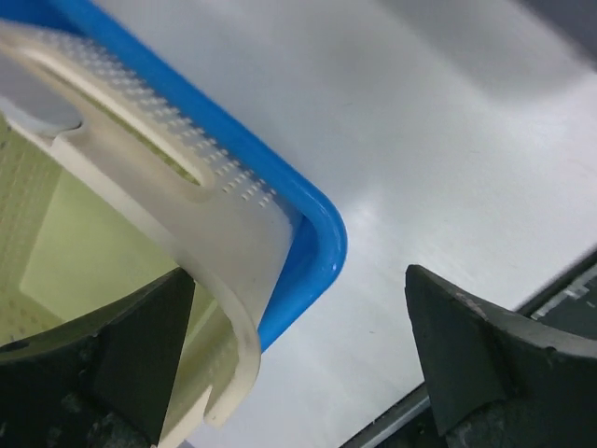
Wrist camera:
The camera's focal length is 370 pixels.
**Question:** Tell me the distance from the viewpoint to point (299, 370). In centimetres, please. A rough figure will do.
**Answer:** Roughly 41 centimetres.

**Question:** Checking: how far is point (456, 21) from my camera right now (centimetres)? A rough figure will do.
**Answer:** It's 29 centimetres away.

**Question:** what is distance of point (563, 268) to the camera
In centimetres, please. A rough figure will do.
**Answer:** Depth: 32 centimetres.

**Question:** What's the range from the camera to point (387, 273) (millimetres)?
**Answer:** About 359 millimetres from the camera.

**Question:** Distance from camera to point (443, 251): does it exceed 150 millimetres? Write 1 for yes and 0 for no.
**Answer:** 1

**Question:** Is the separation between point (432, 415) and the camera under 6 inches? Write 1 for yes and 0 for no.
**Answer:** 0

